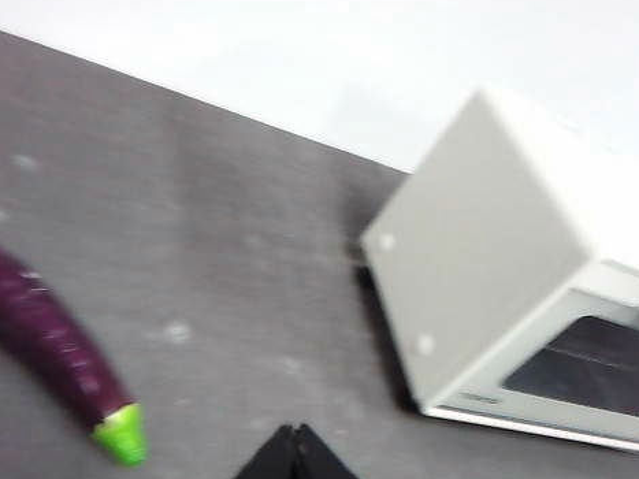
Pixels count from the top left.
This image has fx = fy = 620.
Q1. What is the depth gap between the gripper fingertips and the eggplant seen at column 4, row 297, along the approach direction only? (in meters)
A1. 0.23 metres

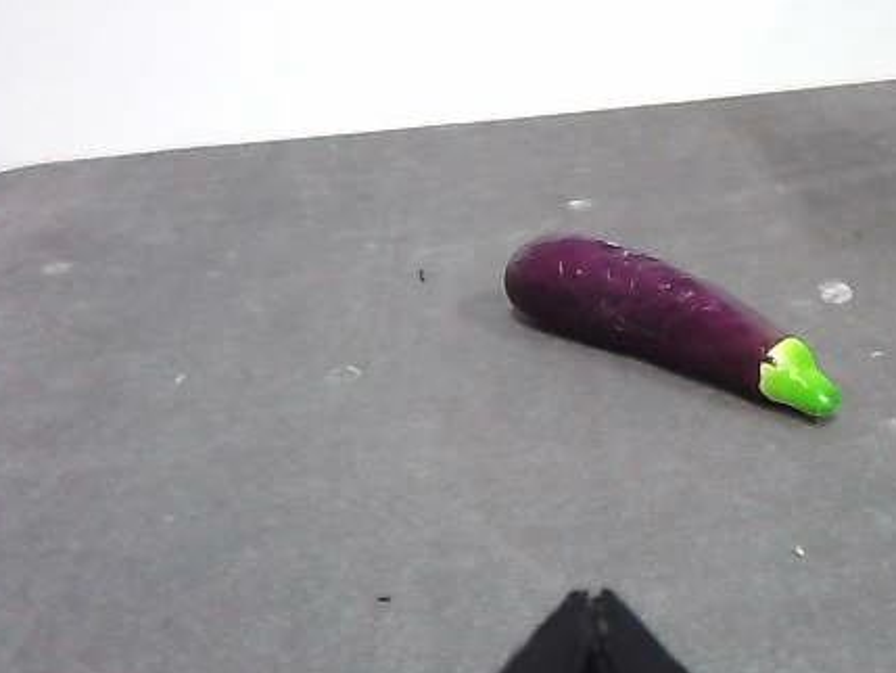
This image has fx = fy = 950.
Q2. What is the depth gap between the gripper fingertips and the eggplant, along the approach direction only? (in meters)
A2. 0.29 metres

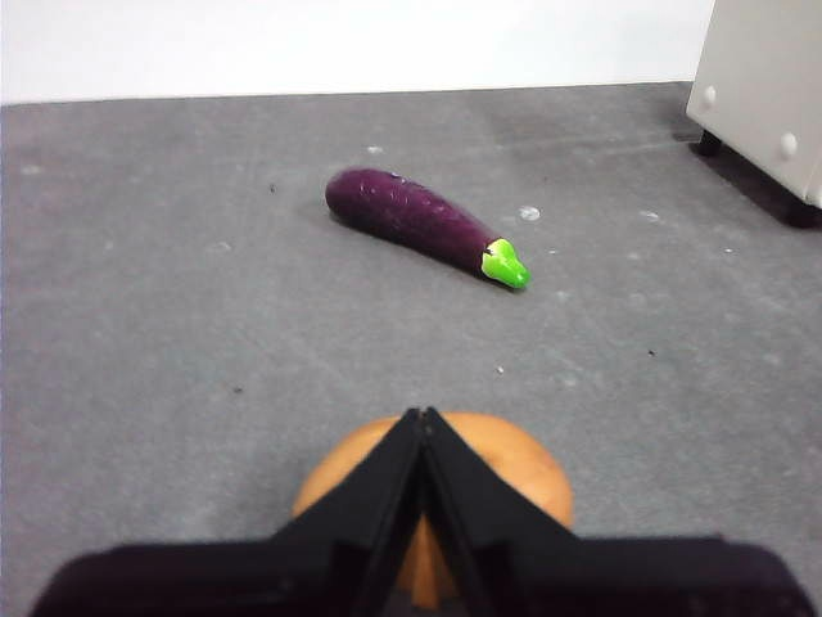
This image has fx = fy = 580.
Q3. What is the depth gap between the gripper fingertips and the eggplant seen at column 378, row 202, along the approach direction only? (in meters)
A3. 0.29 metres

